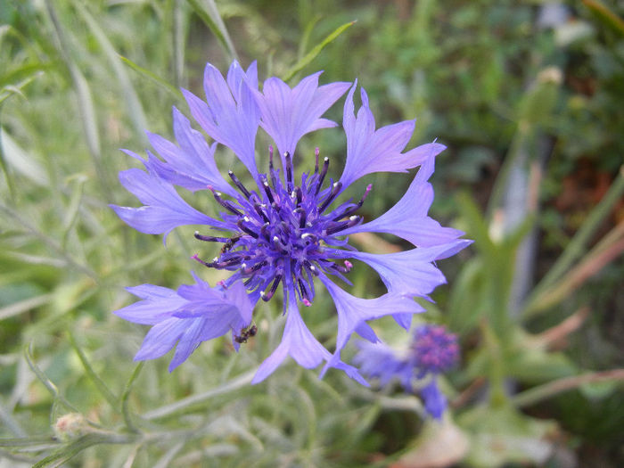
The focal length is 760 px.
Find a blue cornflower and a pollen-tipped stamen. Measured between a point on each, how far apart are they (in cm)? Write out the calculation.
Blue cornflower: pixel (283, 217), depth ≈ 10.2 cm
Pollen-tipped stamen: pixel (289, 170), depth ≈ 10.2 cm
Gap in the image plane ≈ 0.6 cm
Depth gap = 10.2 - 10.2 = 0.0 cm
Distance = sqrt(gap in the image plane^2 + depth gap^2) = sqrt(0.6^2 + 0.0^2) = 0.6 cm
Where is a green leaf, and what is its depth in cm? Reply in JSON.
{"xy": [316, 51], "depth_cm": 9.3}
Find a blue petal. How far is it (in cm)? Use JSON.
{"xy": [185, 316], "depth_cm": 8.3}
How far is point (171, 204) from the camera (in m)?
0.097
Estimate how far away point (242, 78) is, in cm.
9.4
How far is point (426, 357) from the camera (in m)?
0.146
